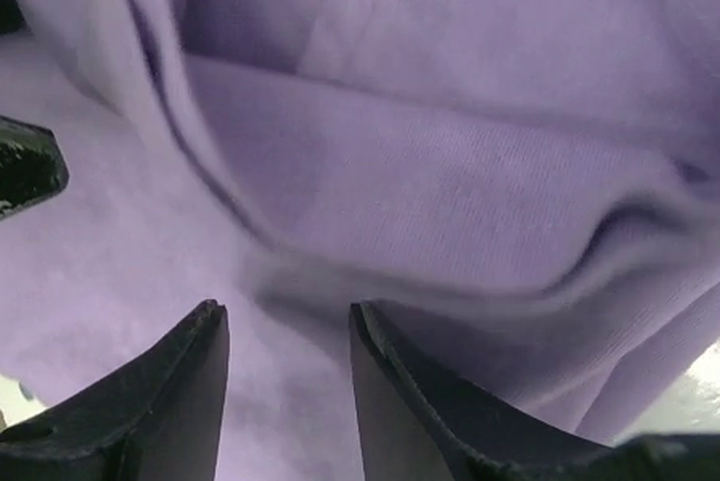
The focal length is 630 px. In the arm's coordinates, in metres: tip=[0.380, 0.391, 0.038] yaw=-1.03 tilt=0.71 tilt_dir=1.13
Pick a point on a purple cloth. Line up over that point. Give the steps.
Purple cloth: at (478, 82)
Going straight down, the gripper lands at: (300, 301)
Error right in the image ≈ 0.037 m
Error up in the image ≈ 0.054 m
Image right, in the arm's axes = (cos(yaw), sin(yaw)) = (cos(-1.03), sin(-1.03)) = (0.515, -0.857)
Image up, in the arm's axes = (-sin(yaw), cos(yaw)) = (0.857, 0.515)
Move = error right · image right + error up · image up = 0.037 · (0.515, -0.857) + 0.054 · (0.857, 0.515) = (0.065, -0.004) m
Goal = tip + move = (0.380, 0.391) + (0.065, -0.004) = (0.445, 0.387) m
Distance to move = √(0.065² + (-0.004)²) = 0.065 m
Lined up already (within 0.02 m)? 0.065 ≥ 0.02, so no
